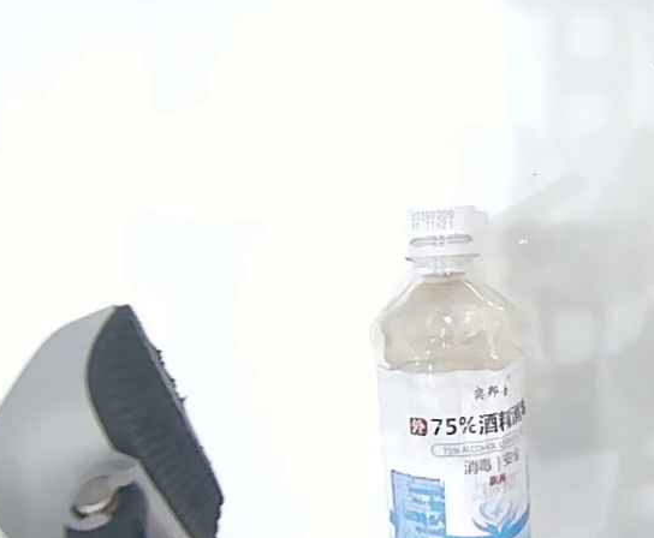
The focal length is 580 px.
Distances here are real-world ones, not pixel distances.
- Point (272, 306) from point (210, 94), distance? Tell me briefly.
- 104 mm
- Is it point (634, 88) or point (46, 10) that's closer to the camera? Answer in a sentence.
- Point (634, 88) is closest.
- Could you estimate how far point (272, 306) is from the camera? Tell me briefly.
- Roughly 297 mm from the viewpoint.
- Depth estimate for point (162, 94), please. Answer in a sentence.
- That's 296 mm.
- Tell me how far into the scene point (210, 94) sits, measured from the camera. Answer in a sentence.
- Point (210, 94) sits about 291 mm away.
